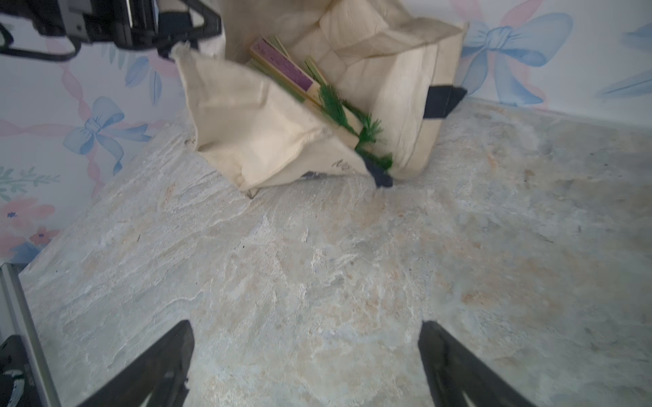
(1) Which vertical way does the arm shift, in its camera's picture, to aim straight at the slim closed folding fans @ [282, 68]?
1: down 2: up
Solution: 2
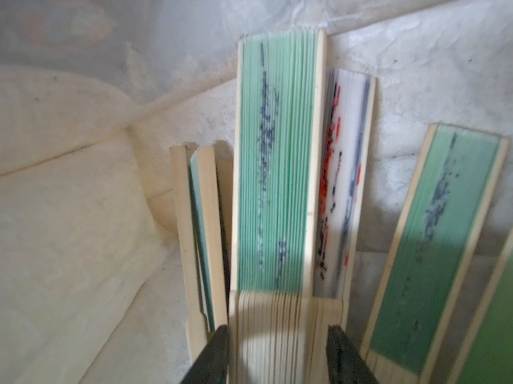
(2) Which vertical way does the arm shift, in its camera's picture, to aim straight at the green folding fan @ [275, 171]?
1: down 2: up
Solution: 2
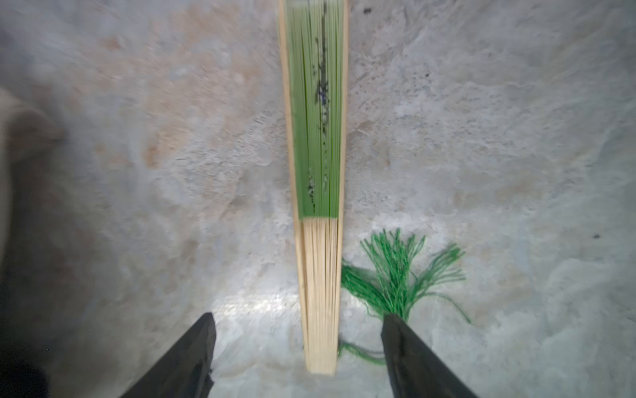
(3) Which vertical way does the arm shift, in its camera's picture, to aim straight at the single green fan @ [317, 137]?
1: up 2: down
Solution: 1
